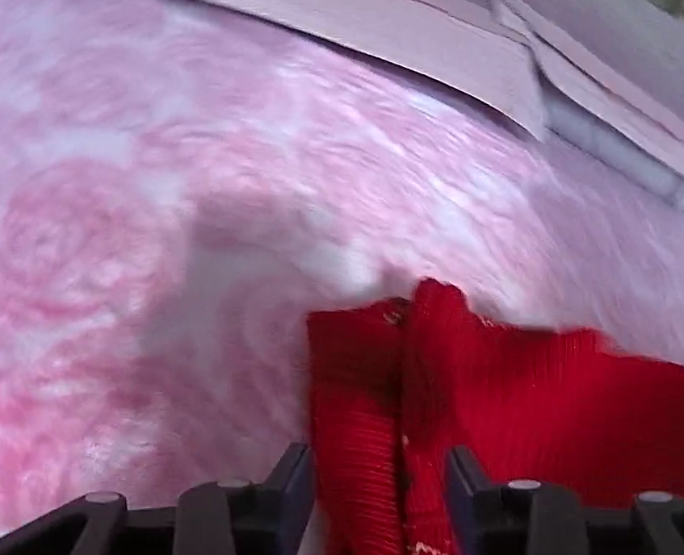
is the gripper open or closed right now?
Open
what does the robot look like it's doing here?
It seems to be handling or folding a red knitted garment.
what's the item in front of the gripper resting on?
The red knit fabric is lying on a pink and white patterned cloth.
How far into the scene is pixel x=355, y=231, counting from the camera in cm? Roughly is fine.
It's about 40 cm away.
